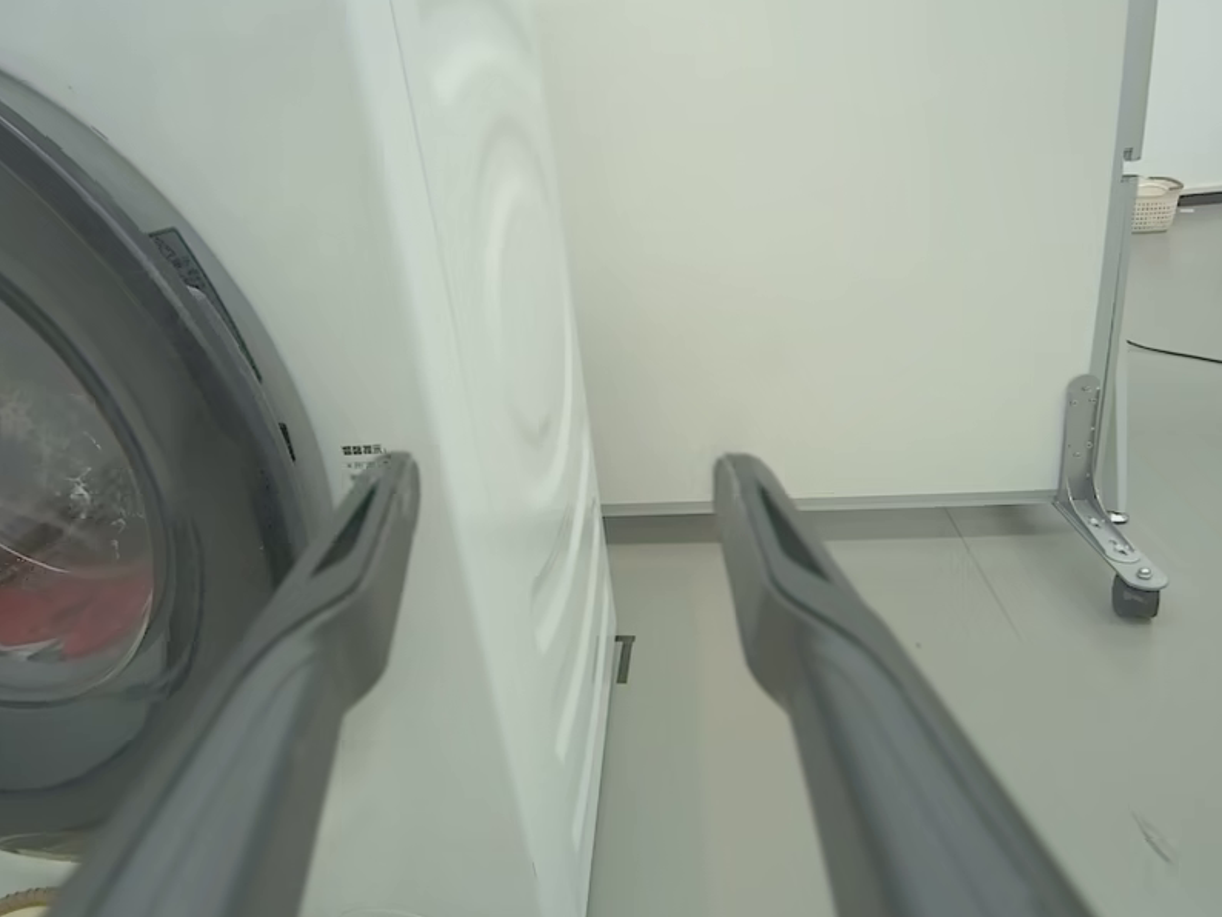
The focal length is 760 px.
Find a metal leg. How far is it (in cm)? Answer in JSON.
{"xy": [1136, 574], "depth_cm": 73.2}
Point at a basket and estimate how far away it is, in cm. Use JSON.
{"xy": [1158, 197], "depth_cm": 189.0}
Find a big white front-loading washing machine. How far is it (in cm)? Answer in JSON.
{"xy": [56, 213], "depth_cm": 27.7}
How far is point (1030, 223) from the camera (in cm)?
75.1
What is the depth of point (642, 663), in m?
0.796
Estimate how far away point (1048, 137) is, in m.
0.718
